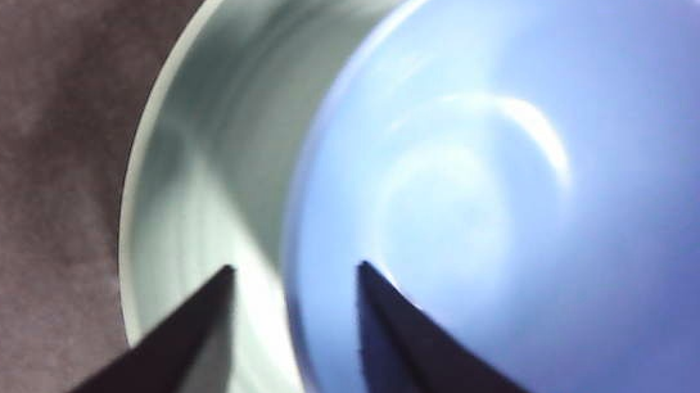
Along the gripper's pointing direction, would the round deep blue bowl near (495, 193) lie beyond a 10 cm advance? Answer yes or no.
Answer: No
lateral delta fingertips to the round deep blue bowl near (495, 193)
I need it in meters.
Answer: Right by 0.061 m
